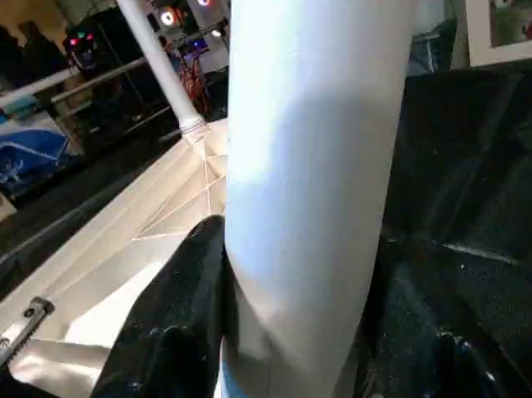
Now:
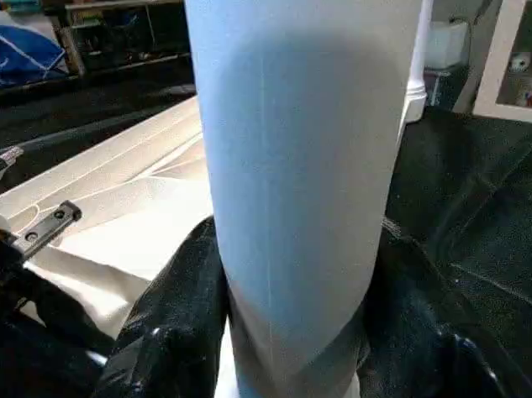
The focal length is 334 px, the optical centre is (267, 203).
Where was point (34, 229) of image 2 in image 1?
[6, 335]
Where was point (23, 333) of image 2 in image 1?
out of view
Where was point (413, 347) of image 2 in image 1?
on the gripper
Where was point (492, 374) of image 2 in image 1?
on the gripper
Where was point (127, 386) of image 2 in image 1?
on the gripper
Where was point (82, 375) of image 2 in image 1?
out of view
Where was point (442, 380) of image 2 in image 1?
on the gripper
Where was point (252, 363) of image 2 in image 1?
on the gripper
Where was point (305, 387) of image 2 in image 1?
out of view
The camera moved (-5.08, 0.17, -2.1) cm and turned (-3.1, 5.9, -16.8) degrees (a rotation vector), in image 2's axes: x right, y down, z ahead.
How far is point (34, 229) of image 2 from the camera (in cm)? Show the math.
Same point in image 1: (6, 335)
Lens distortion: small
Corrected for the turn = (6, 335) rotated by (3.1, -5.9, 16.8) degrees = (-78, 234)
Shift in x = -78 - 34 = -112 px
Pixels from centre = -78 - 267 = -345 px
Depth = (focal length * move right - pixels from centre * move ahead) / shift = (334 * (-5.08) - (-345) * (-2.1)) / (-112) = (-1696.72 - 724.5) / (-112) = -2421.22 / (-112) = 21.6 cm
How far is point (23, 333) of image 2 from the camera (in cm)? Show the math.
Same point in image 1: out of view, so can't triangulate
Depth by eye: about 18.4 cm
